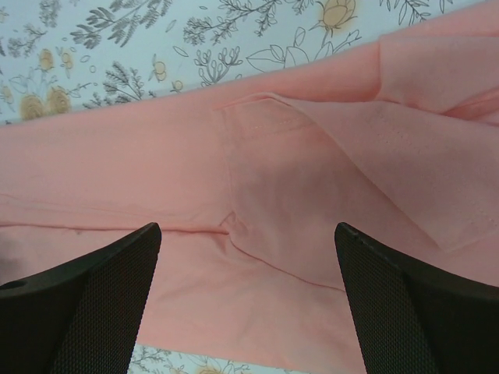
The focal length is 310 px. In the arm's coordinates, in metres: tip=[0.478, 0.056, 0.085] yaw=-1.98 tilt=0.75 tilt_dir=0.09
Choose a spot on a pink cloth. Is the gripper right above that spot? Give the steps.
Pink cloth: pixel (375, 136)
Spot straight below the gripper: (288, 198)
Error right in the image: about 0.052 m
Error up in the image: about 0.043 m
Image right, in the arm's axes = (cos(yaw), sin(yaw)) = (cos(-1.98), sin(-1.98)) = (-0.398, -0.917)
Image up, in the arm's axes = (-sin(yaw), cos(yaw)) = (0.917, -0.398)
Move = error right * image right + error up * image up = 0.052 * (-0.398, -0.917) + 0.043 * (0.917, -0.398) = (0.019, -0.065) m
Target = tip + move = (0.478, 0.056) + (0.019, -0.065) = (0.497, -0.009) m
Distance to move = sqrt(0.019^2 + (-0.065)^2) = 0.068 m
Lined up (within 0.02 m)? 0.068 >= 0.02, so no
